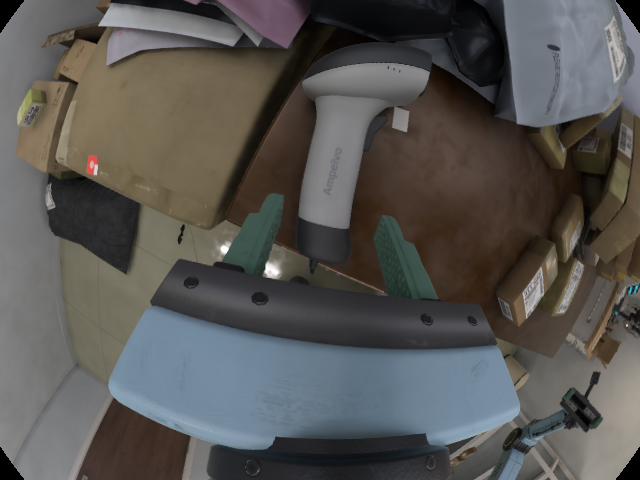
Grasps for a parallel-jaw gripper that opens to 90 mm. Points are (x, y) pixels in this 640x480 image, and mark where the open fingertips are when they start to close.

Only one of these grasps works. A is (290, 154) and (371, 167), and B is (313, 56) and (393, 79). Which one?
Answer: A

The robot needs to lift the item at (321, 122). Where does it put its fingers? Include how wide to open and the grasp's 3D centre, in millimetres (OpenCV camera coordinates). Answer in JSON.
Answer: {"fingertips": [[294, 147], [374, 159]], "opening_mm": 67, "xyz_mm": [13, -71, 177]}

